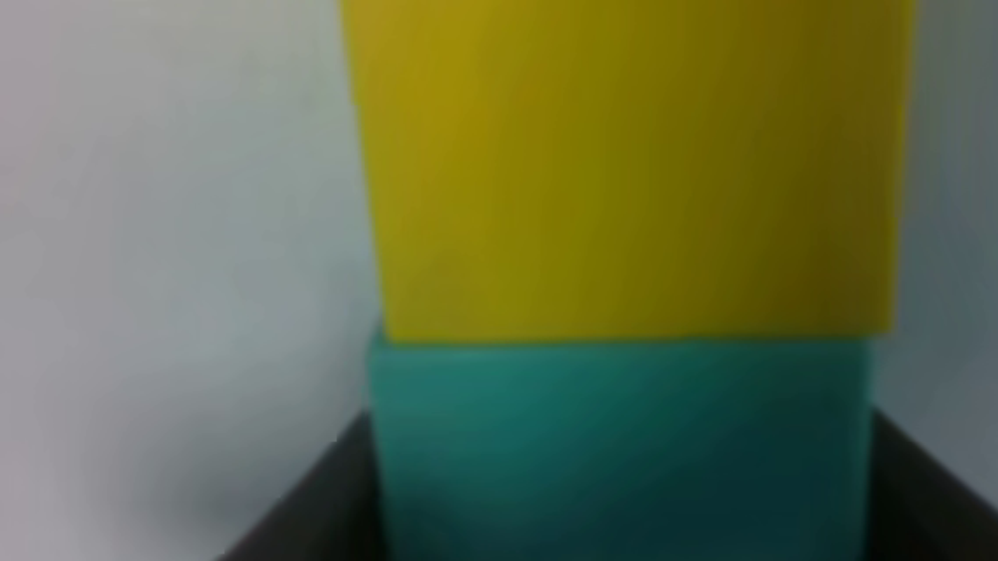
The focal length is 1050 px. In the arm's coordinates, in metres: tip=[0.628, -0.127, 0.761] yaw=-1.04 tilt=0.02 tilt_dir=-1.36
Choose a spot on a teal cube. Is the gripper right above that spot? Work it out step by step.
Teal cube: pixel (623, 472)
Going straight down, the gripper lands at: (598, 466)
Offset right in the picture ~ 0.001 m
Offset up in the picture ~ 0.016 m
Picture right, in the arm's axes = (cos(yaw), sin(yaw)) = (cos(-1.04), sin(-1.04)) = (0.506, -0.862)
Picture up, in the arm's axes = (-sin(yaw), cos(yaw)) = (0.862, 0.506)
Move = offset right * picture right + offset up * picture up = 0.001 * (0.506, -0.862) + 0.016 * (0.862, 0.506) = (0.014, 0.007) m
New position = tip + move = (0.628, -0.127) + (0.014, 0.007) = (0.642, -0.120) m
Length of the move = sqrt(0.014**2 + 0.007**2) = 0.016 m
Lined up (within 0.02 m)? 0.016 < 0.02, so yes
